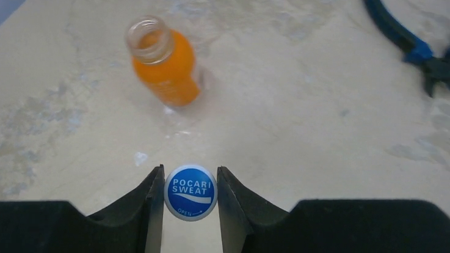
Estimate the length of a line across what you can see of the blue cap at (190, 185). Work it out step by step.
Actual size ≈ 2.5 cm
Edge pixels: (190, 165), (190, 220)
Size in pixels = 220 - 165 = 55 px
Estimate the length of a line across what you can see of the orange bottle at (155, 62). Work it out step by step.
Actual size ≈ 5.9 cm
Edge pixels: (134, 69), (193, 52)
Size in pixels = sqrt((193 - 134)^2 + (69 - 52)^2) = 61 px
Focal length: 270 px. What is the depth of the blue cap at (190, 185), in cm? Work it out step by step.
Distance from the camera = focal length * actual size / size in pixels = 270 * 2.5 / 55 = 12.3 cm
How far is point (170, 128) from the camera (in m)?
0.319
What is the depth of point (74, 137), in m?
0.343
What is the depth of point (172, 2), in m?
0.370
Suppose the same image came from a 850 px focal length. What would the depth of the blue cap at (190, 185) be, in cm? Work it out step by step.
Distance from the camera = focal length * actual size / size in pixels = 850 * 2.5 / 55 = 38.6 cm
